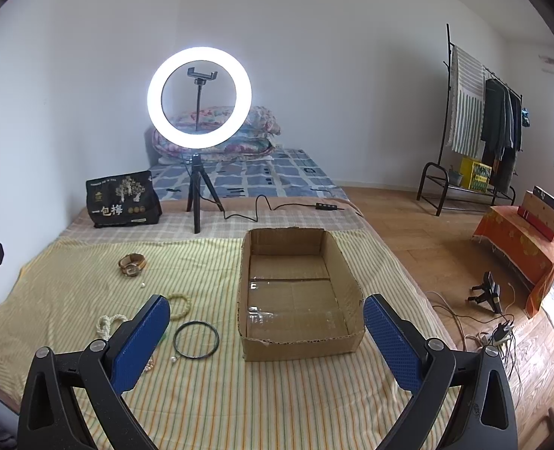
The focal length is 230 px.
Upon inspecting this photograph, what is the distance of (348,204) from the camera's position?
2.576 feet

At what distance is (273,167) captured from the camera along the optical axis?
1.212 m

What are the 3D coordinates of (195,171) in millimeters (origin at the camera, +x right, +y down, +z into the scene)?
(-213, -142, 570)

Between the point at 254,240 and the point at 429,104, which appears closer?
the point at 254,240

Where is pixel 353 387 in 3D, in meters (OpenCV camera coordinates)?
(0.105, 0.215, 0.240)

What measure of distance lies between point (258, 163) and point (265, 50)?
952 millimetres

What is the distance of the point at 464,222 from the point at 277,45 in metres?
2.050

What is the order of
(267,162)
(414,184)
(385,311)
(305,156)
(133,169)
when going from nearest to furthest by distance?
(385,311) < (133,169) < (267,162) < (305,156) < (414,184)

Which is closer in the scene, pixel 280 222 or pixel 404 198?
pixel 280 222

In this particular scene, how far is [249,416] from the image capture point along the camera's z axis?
0.205 meters

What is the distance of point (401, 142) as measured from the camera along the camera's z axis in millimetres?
1770

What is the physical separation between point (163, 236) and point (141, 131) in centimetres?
90.5

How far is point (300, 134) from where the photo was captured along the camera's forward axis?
67.61 inches

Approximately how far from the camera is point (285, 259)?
1.560ft

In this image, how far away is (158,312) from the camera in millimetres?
88

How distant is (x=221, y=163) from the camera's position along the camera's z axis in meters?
1.258

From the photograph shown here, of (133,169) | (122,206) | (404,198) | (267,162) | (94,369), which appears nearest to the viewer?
(94,369)

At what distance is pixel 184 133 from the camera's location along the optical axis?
509 mm

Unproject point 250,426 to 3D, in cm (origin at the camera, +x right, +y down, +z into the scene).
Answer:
(-2.7, 23.6, 19.3)

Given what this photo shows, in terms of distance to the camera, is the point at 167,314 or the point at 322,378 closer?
the point at 167,314

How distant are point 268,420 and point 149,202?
0.590 metres

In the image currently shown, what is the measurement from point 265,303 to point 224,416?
19.9cm

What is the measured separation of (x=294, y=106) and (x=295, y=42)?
1.758 feet
